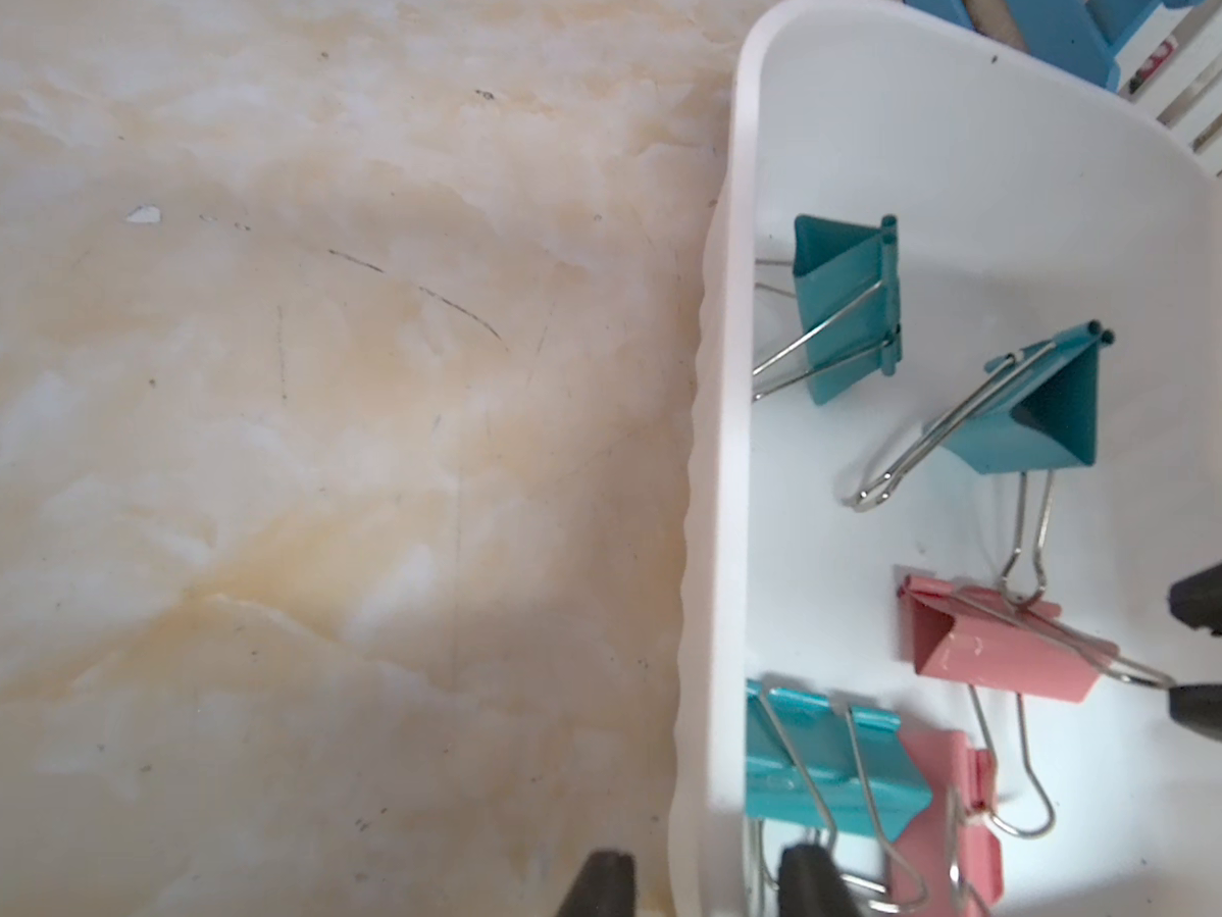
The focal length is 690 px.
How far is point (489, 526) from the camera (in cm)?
16.7
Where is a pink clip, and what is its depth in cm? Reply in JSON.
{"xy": [970, 649], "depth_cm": 17.6}
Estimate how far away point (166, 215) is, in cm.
17.1
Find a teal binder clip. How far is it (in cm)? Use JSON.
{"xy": [848, 258], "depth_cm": 16.6}
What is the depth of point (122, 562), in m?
0.141
